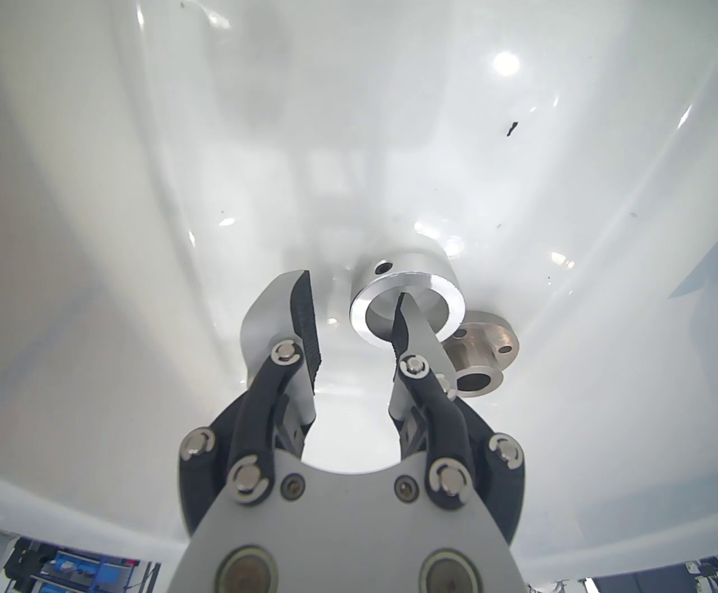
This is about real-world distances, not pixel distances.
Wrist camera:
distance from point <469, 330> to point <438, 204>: 0.07 metres
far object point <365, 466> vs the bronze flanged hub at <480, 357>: point <365, 466>
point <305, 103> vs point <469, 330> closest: point <305, 103>
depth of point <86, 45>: 0.07 metres
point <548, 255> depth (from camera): 0.11 metres
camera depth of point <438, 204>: 0.10 metres
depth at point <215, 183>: 0.10 metres
